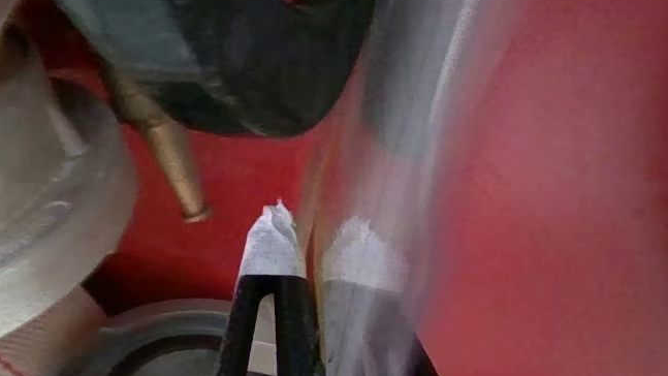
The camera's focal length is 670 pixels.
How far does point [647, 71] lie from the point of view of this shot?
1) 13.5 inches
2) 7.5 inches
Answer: 2
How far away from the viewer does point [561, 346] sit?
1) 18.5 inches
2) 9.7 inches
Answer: 2
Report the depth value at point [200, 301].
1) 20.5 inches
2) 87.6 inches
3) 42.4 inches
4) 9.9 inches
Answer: 4
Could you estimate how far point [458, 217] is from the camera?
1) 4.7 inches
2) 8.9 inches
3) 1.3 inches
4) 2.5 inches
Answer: 2
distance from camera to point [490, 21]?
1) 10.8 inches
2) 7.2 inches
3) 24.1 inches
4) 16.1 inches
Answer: 2
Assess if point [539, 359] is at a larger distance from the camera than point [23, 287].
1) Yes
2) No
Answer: 1
